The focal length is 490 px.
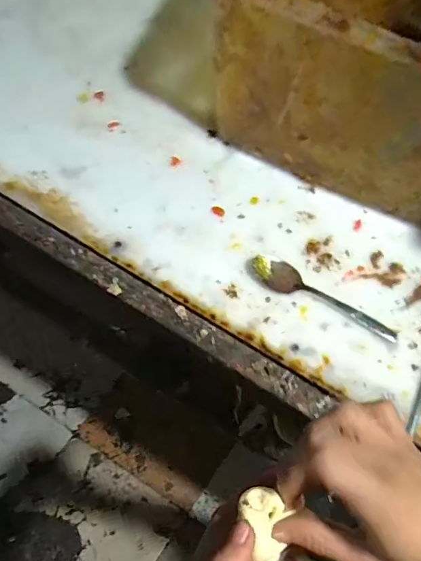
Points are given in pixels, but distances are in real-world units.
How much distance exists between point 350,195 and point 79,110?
1.189 ft

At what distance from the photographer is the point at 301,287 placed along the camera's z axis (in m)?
0.55

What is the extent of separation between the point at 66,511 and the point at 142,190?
1058 mm

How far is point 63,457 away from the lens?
1371 mm

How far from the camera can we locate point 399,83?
486 millimetres

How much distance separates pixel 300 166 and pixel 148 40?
28.7 centimetres

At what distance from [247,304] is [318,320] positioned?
7.9 cm

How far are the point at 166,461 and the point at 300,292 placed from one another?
3.233 ft

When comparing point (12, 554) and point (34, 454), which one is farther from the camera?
point (34, 454)

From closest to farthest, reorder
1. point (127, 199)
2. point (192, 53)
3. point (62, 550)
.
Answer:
point (127, 199) < point (192, 53) < point (62, 550)

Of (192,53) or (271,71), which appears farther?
(192,53)

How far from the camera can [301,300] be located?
54.3 cm

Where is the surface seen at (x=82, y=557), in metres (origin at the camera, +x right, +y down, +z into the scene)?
(-0.357, 0.766, 1.206)

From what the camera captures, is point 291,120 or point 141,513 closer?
point 291,120

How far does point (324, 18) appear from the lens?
469 mm

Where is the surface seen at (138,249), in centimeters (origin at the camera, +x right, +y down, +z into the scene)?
(-8.1, -2.6, 57.4)

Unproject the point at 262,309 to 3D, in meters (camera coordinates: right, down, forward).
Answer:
(0.057, 0.037, 0.537)

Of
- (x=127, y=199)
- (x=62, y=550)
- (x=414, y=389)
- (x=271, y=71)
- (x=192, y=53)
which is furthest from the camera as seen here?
(x=62, y=550)

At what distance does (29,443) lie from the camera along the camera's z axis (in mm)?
1393

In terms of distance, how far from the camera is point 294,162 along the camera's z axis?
0.62m

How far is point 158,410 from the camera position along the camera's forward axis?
136.5 cm

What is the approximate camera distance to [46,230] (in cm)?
60.0

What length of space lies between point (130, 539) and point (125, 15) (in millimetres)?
1165
